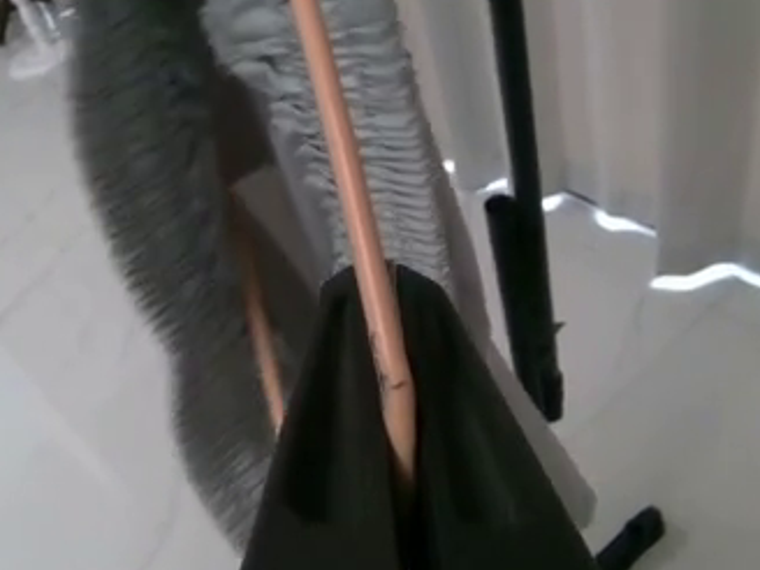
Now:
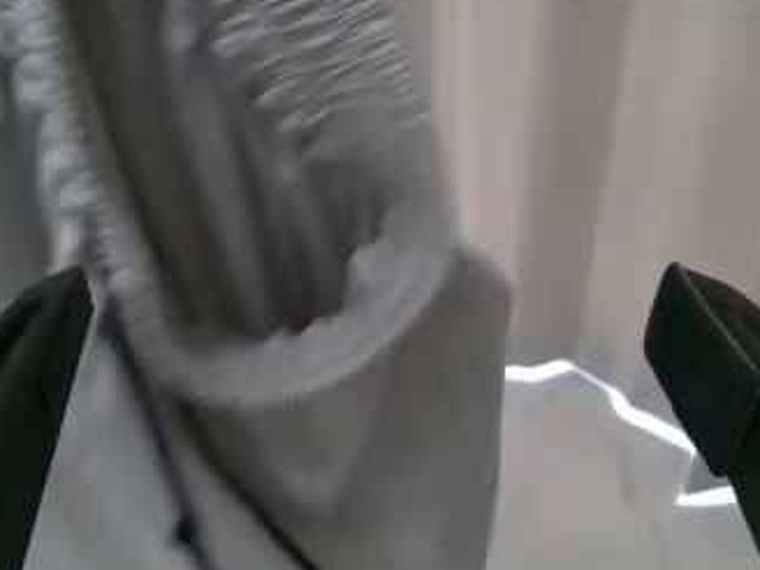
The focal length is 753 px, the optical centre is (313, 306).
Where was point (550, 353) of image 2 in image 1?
[706, 259]
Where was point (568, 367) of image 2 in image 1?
[728, 271]
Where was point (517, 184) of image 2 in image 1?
[658, 80]
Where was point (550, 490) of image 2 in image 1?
[726, 403]
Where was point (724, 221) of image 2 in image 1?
out of view
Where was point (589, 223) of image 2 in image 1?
[746, 111]
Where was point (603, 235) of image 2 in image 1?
out of view
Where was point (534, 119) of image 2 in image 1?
[673, 5]
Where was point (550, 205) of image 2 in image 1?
[698, 97]
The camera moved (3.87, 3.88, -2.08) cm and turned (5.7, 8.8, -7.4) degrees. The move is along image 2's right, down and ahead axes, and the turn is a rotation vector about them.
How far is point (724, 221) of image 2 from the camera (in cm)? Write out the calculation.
Same point in image 1: out of view, so can't triangulate
Depth by eye ≈ 108.8 cm
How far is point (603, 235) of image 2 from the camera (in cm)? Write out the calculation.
Same point in image 1: out of view, so can't triangulate
Depth by eye ≈ 131.2 cm
